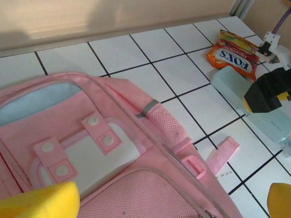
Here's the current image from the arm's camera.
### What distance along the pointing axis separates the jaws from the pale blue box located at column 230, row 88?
36.7 centimetres

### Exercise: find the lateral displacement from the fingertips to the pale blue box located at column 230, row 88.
right: 12.6 centimetres

